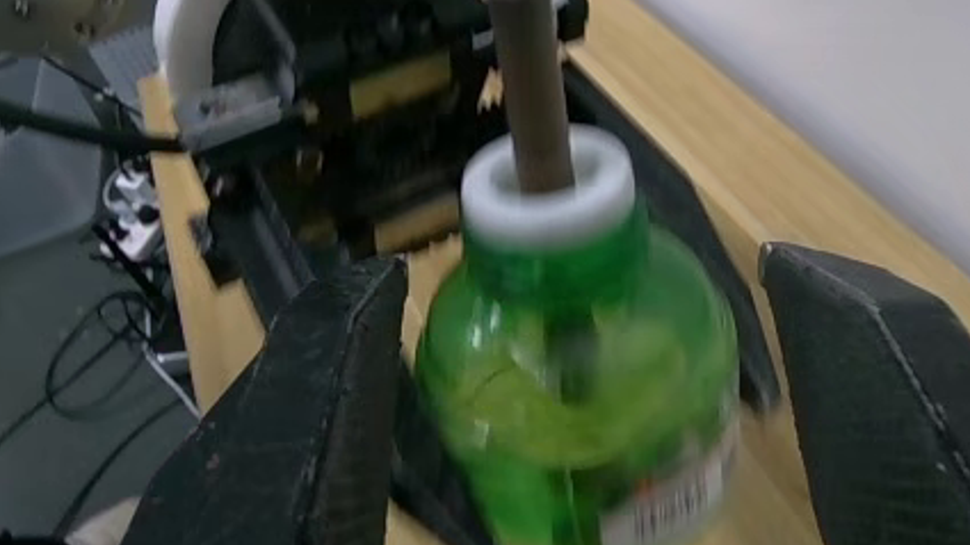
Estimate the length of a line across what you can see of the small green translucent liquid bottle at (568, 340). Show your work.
Actual size ≈ 5.7 cm
Edge pixels: (471, 162), (679, 542)
Size in pixels = √((679 - 471)² + (542 - 162)²) = 433 px
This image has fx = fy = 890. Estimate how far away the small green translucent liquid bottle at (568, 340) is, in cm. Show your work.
Distance = focal length · actual size / size in pixels = 890 · 5.7 / 433 = 11.7 cm
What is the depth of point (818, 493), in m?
0.087
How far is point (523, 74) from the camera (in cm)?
10.1
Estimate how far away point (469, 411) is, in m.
0.113
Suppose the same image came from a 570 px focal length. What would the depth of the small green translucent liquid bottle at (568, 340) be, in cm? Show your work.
Distance = focal length · actual size / size in pixels = 570 · 5.7 / 433 = 7.5 cm
